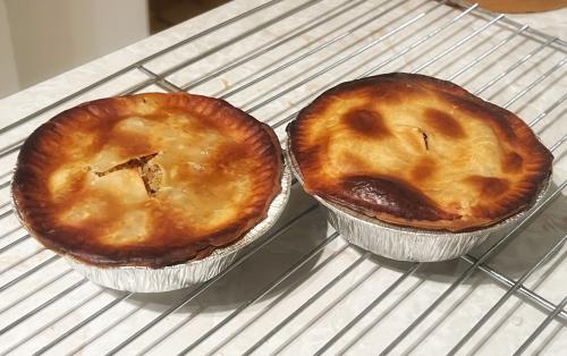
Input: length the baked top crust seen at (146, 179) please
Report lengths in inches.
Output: 5.6
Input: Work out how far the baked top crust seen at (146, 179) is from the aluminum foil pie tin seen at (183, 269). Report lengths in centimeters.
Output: 6.5
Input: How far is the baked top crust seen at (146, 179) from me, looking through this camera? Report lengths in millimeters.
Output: 598
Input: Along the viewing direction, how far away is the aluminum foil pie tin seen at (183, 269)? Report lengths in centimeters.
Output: 55.7
